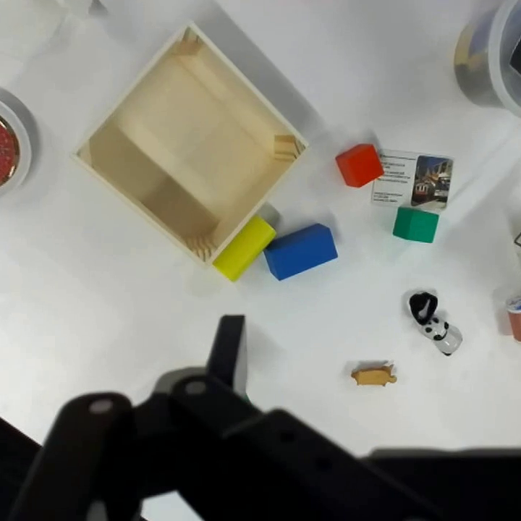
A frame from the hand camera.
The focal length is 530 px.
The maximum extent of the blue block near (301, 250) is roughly 6.2 cm.
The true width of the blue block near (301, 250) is 3.6 cm.
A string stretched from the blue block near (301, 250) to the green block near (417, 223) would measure 11.6 cm.
